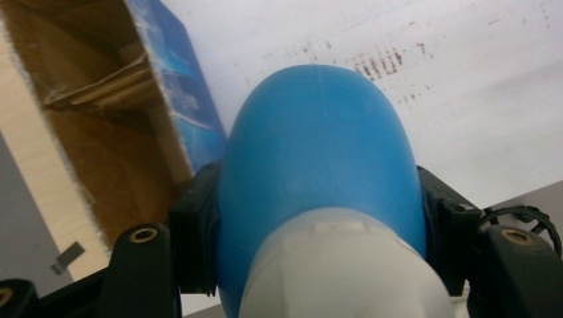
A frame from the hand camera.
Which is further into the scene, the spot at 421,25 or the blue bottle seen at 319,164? The spot at 421,25
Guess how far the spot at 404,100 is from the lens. 39.1cm
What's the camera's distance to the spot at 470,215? 7.4cm
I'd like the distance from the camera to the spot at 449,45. 38.2cm
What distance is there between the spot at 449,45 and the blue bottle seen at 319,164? 40.5cm
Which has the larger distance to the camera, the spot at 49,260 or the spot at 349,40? The spot at 49,260
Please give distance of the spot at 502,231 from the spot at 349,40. 36.2cm
